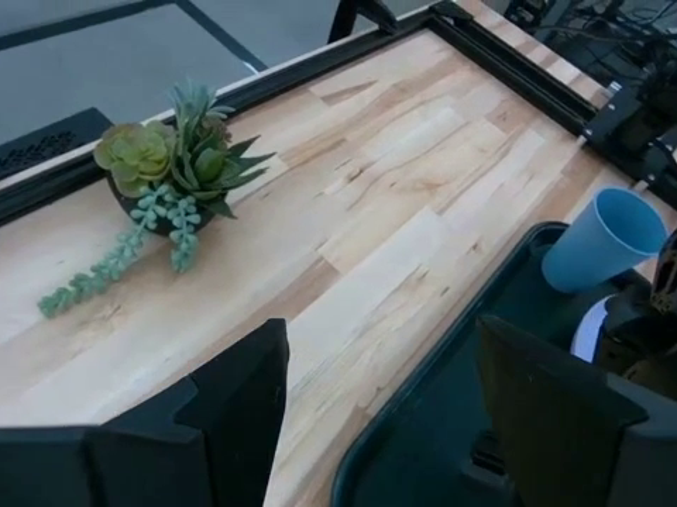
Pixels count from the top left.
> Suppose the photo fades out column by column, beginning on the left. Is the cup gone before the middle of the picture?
No.
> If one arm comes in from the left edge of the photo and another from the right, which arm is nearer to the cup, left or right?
Right.
